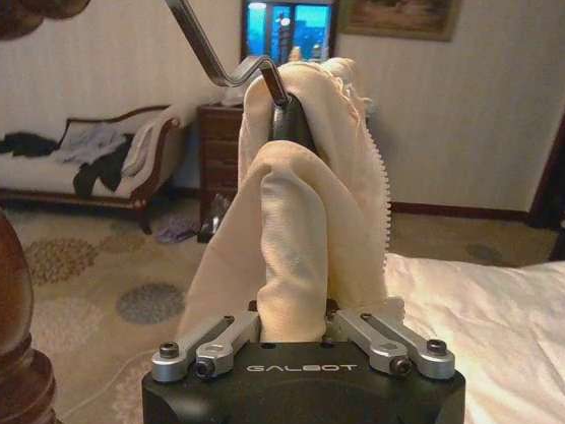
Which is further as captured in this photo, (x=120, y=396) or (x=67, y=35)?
(x=67, y=35)

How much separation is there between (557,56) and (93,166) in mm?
3508

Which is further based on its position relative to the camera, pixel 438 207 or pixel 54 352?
pixel 438 207

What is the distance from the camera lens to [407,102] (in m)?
3.21

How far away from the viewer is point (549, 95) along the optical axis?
316.6 centimetres

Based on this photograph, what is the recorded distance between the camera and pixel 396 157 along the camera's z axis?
3.39 m

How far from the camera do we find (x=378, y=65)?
122.20 inches

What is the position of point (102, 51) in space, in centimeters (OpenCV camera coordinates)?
(-142.8, -127.2, 310.9)

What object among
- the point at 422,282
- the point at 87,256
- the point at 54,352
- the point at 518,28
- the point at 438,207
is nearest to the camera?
the point at 422,282

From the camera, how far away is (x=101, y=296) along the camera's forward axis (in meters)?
2.18

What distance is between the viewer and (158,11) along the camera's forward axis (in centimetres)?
298.4

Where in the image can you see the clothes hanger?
[281, 119]

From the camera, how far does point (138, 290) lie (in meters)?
2.26

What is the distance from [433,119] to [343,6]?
1.12 meters

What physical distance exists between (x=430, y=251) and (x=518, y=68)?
5.138ft

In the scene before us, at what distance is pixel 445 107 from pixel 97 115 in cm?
285.8

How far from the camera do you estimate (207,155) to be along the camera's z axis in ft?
9.46

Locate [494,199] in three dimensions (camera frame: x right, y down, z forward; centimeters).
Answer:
(183.6, -10.5, 352.1)
